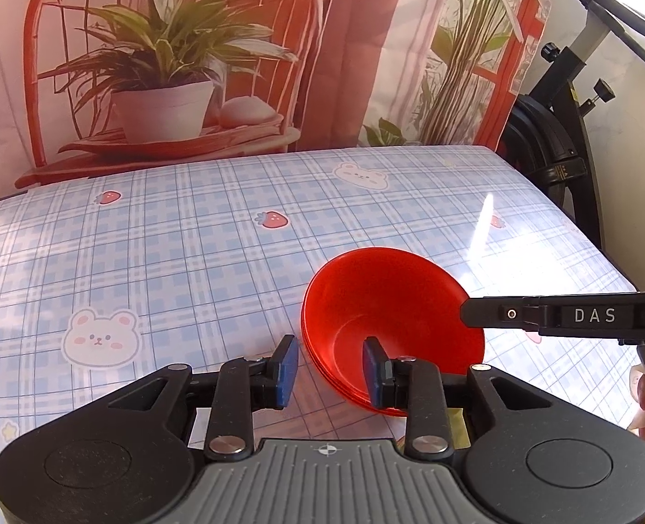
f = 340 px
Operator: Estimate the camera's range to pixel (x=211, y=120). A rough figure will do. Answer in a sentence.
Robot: The camera sees pixel (x=211, y=120) at a depth of 0.45 meters.
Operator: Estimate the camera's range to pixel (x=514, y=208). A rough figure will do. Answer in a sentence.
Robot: The camera sees pixel (x=514, y=208) at a depth of 0.43 meters.
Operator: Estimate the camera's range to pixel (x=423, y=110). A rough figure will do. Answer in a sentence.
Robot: The camera sees pixel (x=423, y=110) at a depth of 0.59 meters.
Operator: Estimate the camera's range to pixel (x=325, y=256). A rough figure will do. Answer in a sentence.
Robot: The camera sees pixel (x=325, y=256) at a depth of 0.31 meters.
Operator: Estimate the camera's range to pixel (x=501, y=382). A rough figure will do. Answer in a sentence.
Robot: The camera sees pixel (x=501, y=382) at a depth of 0.08 meters.
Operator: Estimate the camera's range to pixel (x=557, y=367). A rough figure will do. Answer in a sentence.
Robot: The camera sees pixel (x=557, y=367) at a depth of 0.26 meters.
